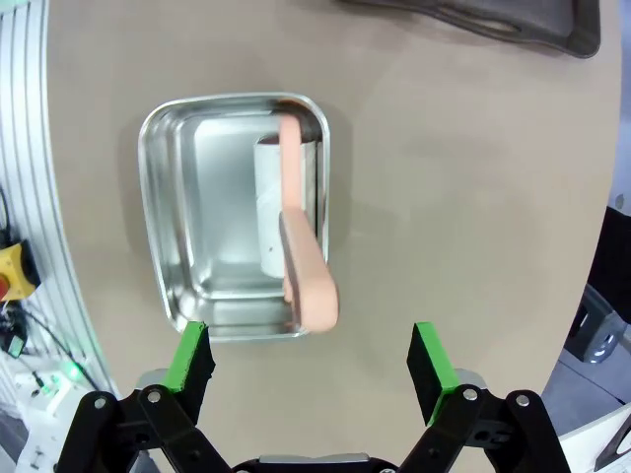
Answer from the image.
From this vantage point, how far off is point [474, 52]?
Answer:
Around 258 mm.
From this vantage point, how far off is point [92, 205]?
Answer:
Around 279 mm.
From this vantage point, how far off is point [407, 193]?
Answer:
Around 303 mm.
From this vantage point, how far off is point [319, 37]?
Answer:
Around 247 mm.
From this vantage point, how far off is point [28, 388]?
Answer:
Around 491 mm.
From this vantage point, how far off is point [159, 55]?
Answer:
Around 240 mm.
